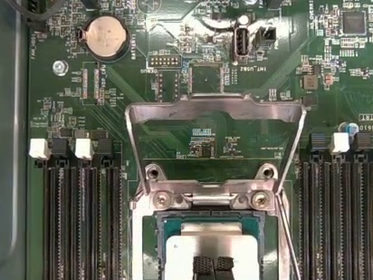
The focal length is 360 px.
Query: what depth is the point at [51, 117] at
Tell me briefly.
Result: 7.0 in.
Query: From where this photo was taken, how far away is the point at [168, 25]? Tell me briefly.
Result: Maybe 7.0 in.
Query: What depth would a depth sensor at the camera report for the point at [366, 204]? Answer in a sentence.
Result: I'd estimate 6.6 in.
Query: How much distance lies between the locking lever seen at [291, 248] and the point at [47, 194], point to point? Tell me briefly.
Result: Looks like 4.7 in.
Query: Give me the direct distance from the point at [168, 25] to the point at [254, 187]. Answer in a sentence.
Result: That's roughly 3.5 in.
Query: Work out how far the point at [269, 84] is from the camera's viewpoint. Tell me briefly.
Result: Around 6.9 in.
